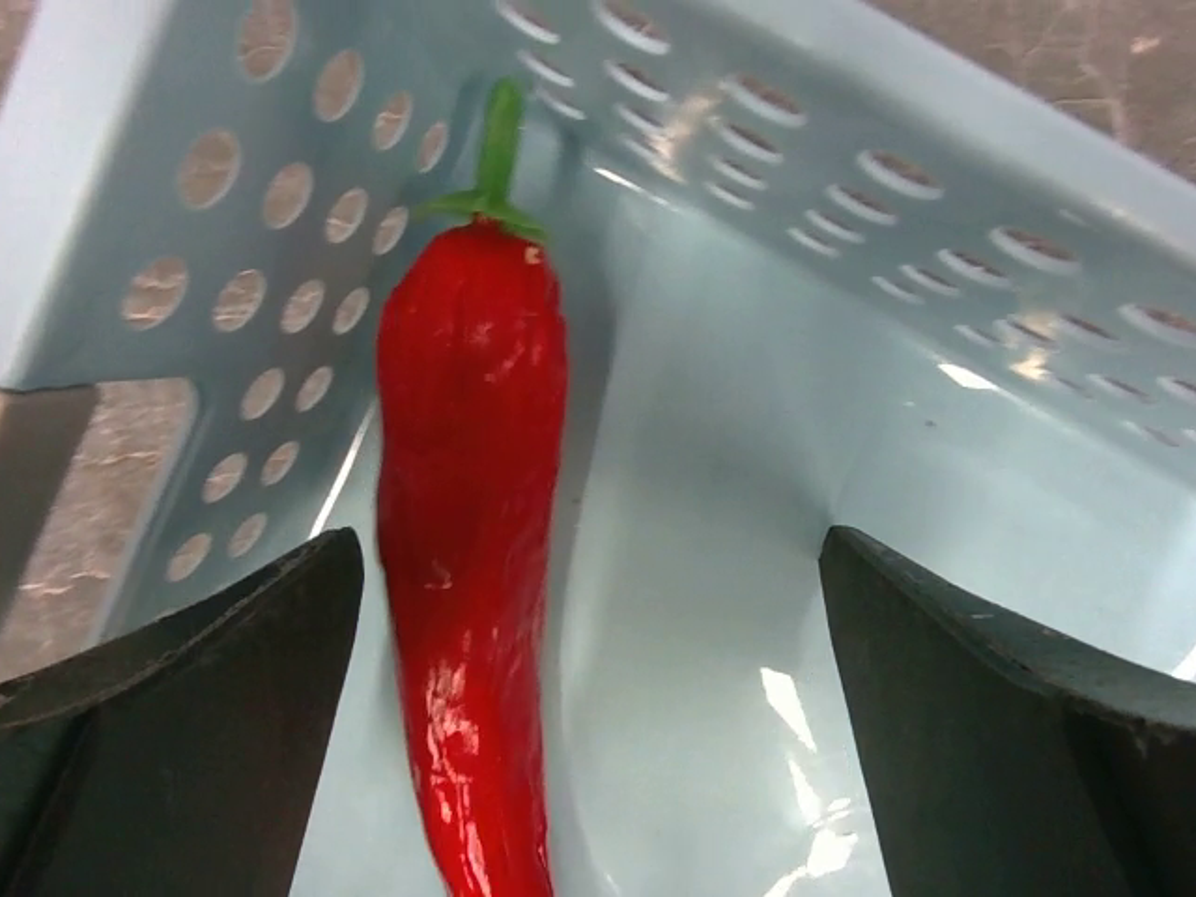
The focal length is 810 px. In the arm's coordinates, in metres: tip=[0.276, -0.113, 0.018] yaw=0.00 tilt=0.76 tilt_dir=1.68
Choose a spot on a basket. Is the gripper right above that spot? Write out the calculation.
Basket: at (795, 355)
Spot straight below the gripper: (595, 542)
Gap right in the image ≈ 0.037 m
Gap up in the image ≈ 0.036 m
Image right, in the arm's axes = (cos(yaw), sin(yaw)) = (cos(0.00), sin(0.00)) = (1.000, 0.000)
Image up, in the arm's axes = (-sin(yaw), cos(yaw)) = (0.000, 1.000)
Move = gap right × image right + gap up × image up = 0.037 × (1.000, 0.000) + 0.036 × (0.000, 1.000) = (0.037, 0.036) m
New position = tip + move = (0.276, -0.113) + (0.037, 0.036) = (0.313, -0.077) m
Distance to move = √(0.037² + 0.036²) = 0.052 m
Lined up (within 0.02 m)? 0.052 ≥ 0.02, so no
